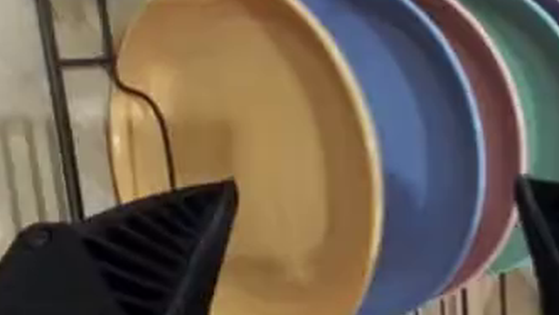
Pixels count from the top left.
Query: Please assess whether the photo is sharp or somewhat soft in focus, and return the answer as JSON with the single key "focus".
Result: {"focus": "somewhat soft"}
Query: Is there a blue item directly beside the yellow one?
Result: Yes, there is.
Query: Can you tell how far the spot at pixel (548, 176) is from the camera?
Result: 32.0 cm.
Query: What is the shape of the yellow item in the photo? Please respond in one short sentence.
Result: The yellow item is round, with a curved rim.
